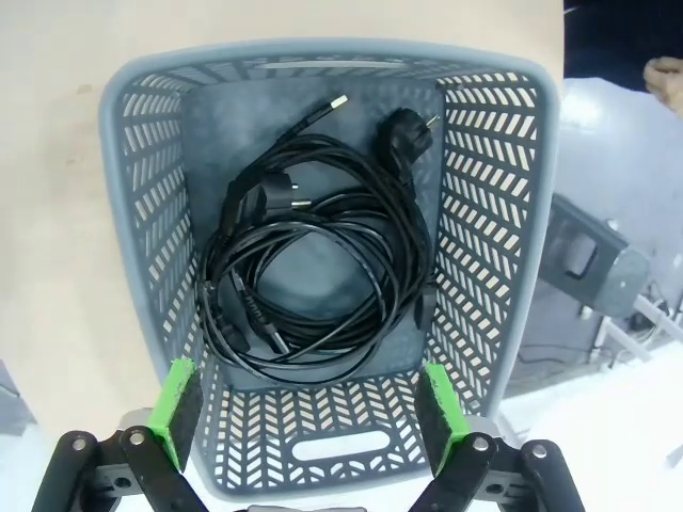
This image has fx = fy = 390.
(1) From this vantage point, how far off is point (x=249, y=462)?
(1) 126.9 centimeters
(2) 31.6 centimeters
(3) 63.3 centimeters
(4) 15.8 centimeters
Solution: (2)
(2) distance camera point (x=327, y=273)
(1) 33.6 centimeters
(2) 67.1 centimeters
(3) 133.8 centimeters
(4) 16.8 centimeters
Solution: (1)
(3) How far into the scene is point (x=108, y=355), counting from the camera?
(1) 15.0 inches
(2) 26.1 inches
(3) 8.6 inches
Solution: (1)
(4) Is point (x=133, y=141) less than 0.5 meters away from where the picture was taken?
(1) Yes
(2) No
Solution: (1)
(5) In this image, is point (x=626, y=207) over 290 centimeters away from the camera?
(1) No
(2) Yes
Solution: (1)
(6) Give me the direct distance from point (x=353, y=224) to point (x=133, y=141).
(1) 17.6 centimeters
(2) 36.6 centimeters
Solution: (1)
